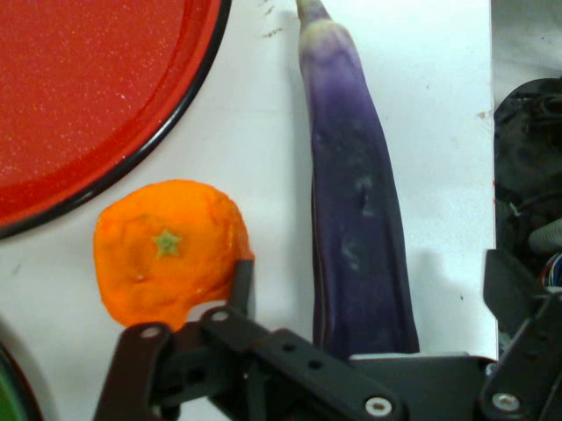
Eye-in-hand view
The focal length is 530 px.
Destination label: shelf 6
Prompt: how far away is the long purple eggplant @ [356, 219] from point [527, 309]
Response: It's about 7cm.

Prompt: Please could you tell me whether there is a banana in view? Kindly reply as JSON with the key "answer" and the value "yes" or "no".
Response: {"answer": "no"}

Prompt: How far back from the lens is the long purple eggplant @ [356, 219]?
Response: Approximately 20cm.

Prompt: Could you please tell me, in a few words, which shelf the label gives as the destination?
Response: Shelf 6

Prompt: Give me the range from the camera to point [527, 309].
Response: Approximately 15cm.

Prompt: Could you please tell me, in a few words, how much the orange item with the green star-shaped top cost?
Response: Can't tell from the photo

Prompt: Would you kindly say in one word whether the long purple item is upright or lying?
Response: Lying

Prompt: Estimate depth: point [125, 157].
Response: Its depth is about 21cm.

